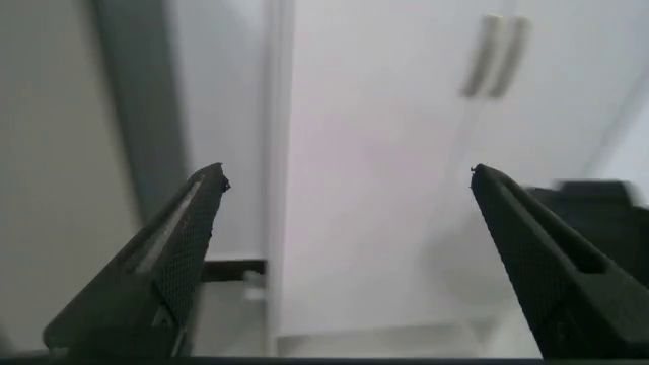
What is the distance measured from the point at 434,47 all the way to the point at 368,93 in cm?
8.0

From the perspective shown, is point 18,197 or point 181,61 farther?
point 181,61

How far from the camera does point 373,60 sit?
1.081 ft

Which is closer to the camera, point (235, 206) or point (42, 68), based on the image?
point (42, 68)

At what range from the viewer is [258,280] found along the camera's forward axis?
0.80 meters

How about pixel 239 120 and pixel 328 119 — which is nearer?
pixel 328 119

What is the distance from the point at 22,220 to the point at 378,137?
1.325 ft

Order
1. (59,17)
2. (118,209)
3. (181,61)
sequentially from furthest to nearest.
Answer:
(181,61) > (118,209) > (59,17)

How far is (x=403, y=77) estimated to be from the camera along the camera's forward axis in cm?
34.5

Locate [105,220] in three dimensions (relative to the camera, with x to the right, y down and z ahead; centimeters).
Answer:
(-24.9, 3.8, 37.6)

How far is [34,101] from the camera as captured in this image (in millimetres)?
297

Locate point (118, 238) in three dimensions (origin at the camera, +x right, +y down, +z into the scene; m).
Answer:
(-0.246, 0.061, 0.393)

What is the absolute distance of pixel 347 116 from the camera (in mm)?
358

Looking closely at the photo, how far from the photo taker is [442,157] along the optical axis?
1.357ft

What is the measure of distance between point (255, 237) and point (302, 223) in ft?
1.14

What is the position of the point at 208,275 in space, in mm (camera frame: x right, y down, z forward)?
(-272, 208, 781)

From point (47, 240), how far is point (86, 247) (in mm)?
39

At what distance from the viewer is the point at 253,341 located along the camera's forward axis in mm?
680

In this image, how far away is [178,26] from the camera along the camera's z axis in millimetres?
504

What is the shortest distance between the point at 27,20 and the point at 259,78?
1.085 ft

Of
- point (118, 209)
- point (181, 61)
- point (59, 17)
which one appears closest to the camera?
point (59, 17)

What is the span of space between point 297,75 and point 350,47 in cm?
5.8

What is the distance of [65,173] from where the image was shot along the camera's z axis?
13.30 inches
